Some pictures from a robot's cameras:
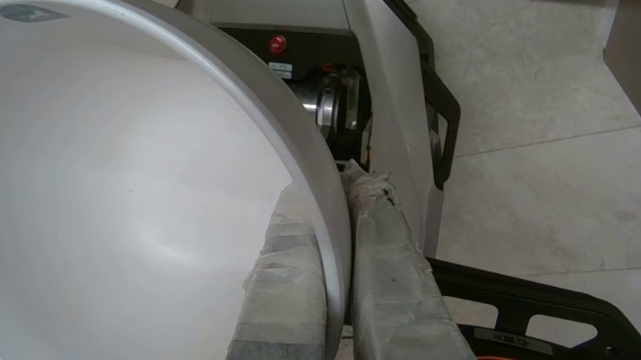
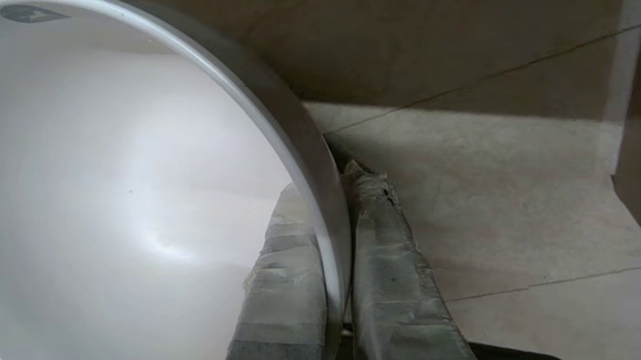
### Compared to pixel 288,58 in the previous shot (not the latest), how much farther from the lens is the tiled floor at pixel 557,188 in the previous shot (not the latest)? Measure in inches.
9.5 inches, approximately.

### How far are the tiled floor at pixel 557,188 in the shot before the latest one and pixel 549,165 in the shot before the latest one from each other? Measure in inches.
approx 2.3 inches

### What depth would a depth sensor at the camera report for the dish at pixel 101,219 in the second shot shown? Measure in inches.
The depth is 7.3 inches.

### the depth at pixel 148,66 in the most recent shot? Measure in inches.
Somewhere near 6.3 inches.

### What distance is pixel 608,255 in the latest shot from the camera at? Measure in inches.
The camera is 28.2 inches from pixel 608,255 in the latest shot.

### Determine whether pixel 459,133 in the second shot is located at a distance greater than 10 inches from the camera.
Yes.

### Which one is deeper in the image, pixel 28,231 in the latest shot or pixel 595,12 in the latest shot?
I think pixel 595,12 in the latest shot.

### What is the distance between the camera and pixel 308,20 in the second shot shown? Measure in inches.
Roughly 26.9 inches from the viewpoint.

